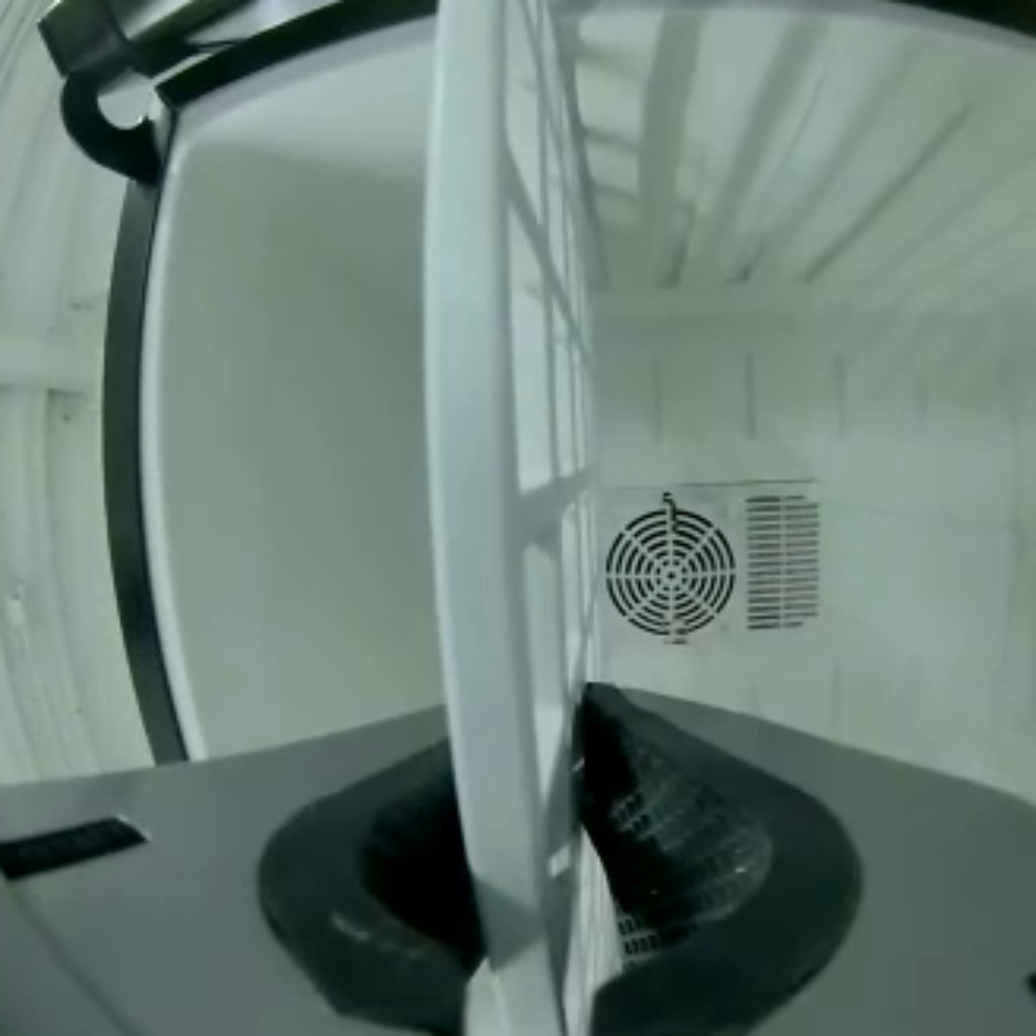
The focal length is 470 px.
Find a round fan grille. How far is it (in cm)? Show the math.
Pixel: (671, 573)
Opposite edges: (626, 616), (715, 527)
Span in pixels = √((715 − 626)² + (616 − 527)²) = 126 px
True span ≈ 7.9 cm
Distance from the camera = focal length × true span ÷ span in pixels = 470 × 7.9 ÷ 126 = 29.5 cm
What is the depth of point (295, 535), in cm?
15.5
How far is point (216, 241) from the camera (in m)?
0.121
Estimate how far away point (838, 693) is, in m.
0.279
